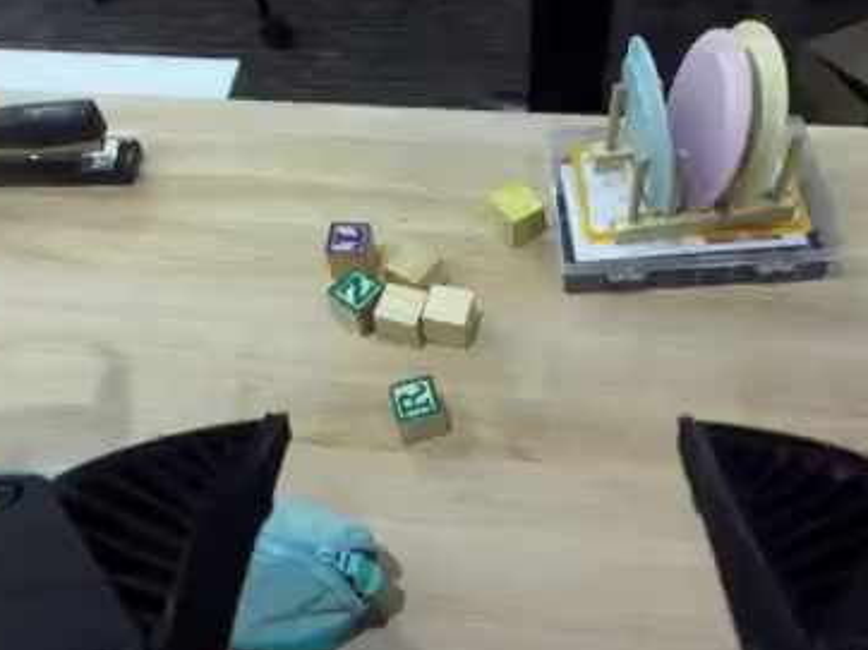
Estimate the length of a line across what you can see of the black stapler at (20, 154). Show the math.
Actual size ≈ 6.4 cm
Endpoints: (20, 106), (20, 185)
Size in the image = 185 - 106 = 79 px
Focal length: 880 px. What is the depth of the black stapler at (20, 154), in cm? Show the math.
Depth = focal length · actual size / size in the image = 880 · 6.4 / 79 = 71.3 cm
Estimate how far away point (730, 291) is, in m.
0.624
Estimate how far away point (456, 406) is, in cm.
58.2
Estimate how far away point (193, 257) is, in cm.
65.3
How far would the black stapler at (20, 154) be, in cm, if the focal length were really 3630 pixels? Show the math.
Depth = focal length · actual size / size in the image = 3630 · 6.4 / 79 = 294.1 cm
